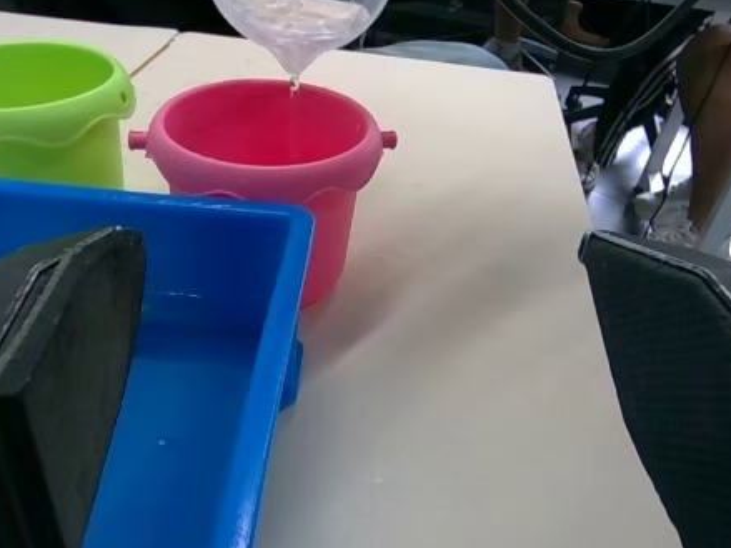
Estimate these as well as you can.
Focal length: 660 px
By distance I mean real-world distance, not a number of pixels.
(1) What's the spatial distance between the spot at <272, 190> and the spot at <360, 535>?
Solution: 13.8 centimetres
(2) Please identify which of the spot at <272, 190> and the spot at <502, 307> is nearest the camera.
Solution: the spot at <272, 190>
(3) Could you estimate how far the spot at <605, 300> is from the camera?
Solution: 9.4 centimetres
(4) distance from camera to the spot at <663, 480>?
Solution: 7.8 centimetres
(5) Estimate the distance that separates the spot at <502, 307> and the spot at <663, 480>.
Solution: 26.7 centimetres
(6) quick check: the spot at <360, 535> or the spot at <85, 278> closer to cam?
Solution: the spot at <85, 278>
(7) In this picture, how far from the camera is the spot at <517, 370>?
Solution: 30.6 centimetres
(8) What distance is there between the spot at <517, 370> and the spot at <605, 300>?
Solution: 21.8 centimetres
